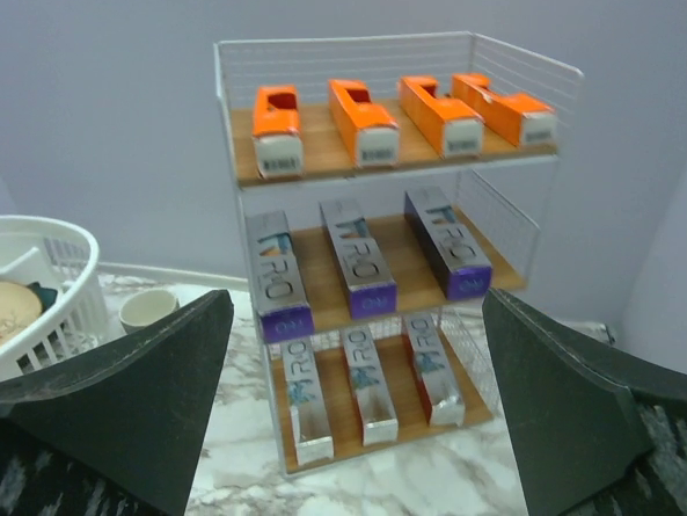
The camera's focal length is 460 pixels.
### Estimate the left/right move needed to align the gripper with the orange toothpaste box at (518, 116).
Right: 13.6 centimetres.

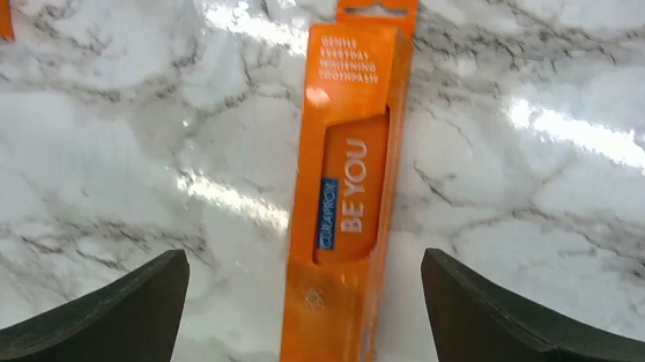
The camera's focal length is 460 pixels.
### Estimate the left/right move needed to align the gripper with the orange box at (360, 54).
Right: 2.3 centimetres.

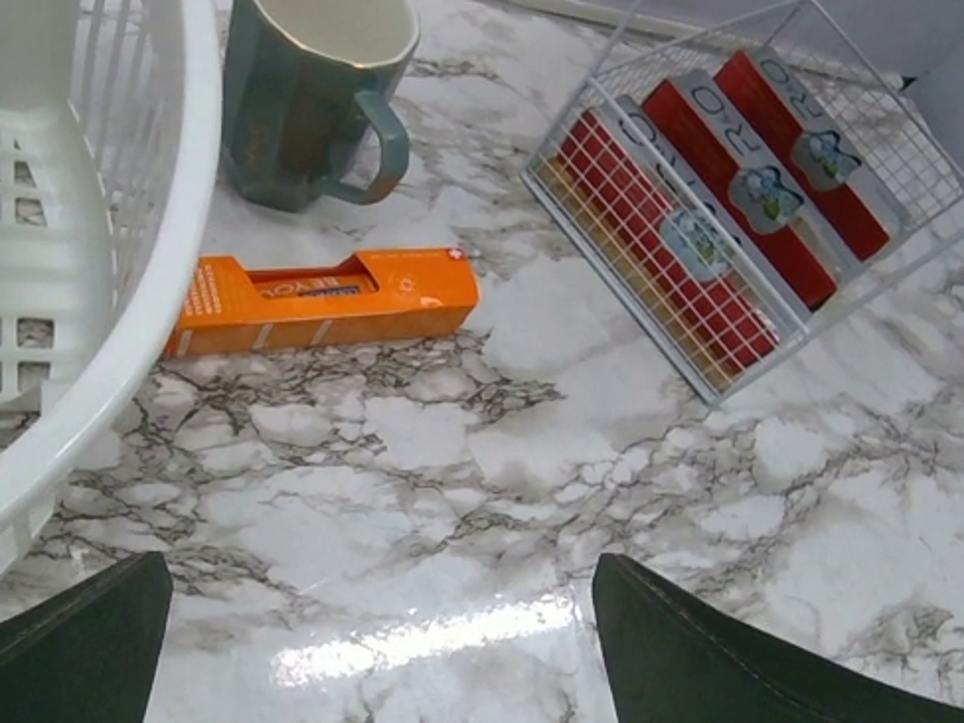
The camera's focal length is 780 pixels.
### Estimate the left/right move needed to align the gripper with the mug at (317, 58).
Left: 3.2 centimetres.

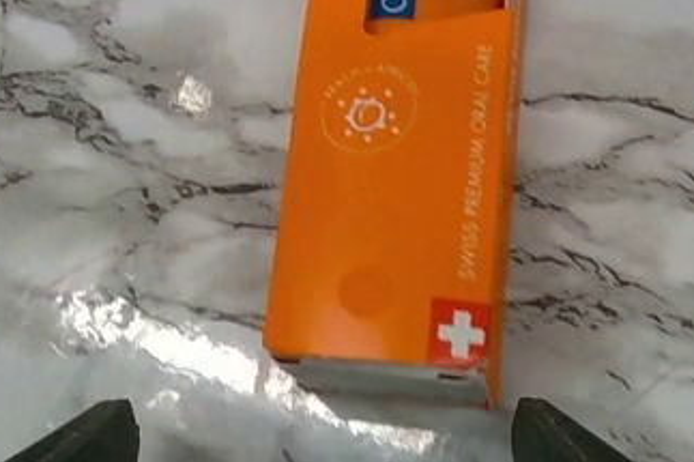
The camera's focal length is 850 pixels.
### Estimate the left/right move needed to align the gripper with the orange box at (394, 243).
Right: 1.2 centimetres.

